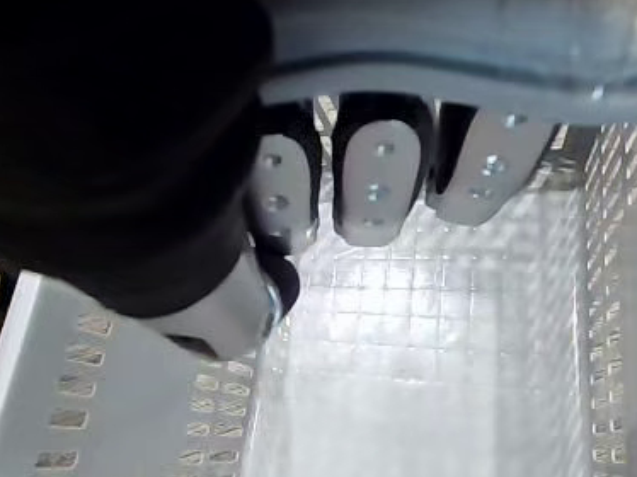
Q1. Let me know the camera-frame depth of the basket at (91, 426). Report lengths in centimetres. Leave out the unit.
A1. 21

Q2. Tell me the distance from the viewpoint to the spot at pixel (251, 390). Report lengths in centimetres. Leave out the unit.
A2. 35

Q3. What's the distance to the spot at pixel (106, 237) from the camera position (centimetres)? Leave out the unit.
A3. 6

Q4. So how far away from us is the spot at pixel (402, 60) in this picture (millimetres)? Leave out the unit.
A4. 63

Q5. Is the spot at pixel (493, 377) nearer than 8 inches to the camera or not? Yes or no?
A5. no

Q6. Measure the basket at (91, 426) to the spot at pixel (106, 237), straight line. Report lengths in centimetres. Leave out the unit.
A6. 18

